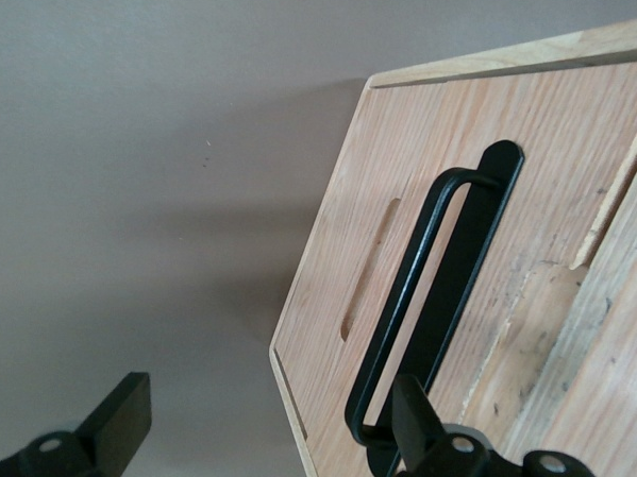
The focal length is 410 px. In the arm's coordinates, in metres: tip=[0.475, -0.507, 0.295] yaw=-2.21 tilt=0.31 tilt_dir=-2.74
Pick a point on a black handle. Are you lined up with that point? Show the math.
Black handle: pixel (430, 307)
Where the gripper would land: (212, 194)
Error right in the picture ≈ 0.104 m
Error up in the picture ≈ -0.017 m
Picture right, in the arm's axes = (cos(yaw), sin(yaw)) = (cos(-2.21), sin(-2.21)) = (-0.597, -0.803)
Picture up, in the arm's axes = (-sin(yaw), cos(yaw)) = (0.803, -0.597)
Move = error right × picture right + error up × picture up = 0.104 × (-0.597, -0.803) + (-0.017) × (0.803, -0.597) = (-0.076, -0.073) m
Goal = tip + move = (0.475, -0.507) + (-0.076, -0.073) = (0.399, -0.580) m
Length of the move = √((-0.076)² + (-0.073)²) = 0.105 m
Lined up (within 0.02 m)? 0.105 ≥ 0.02, so no
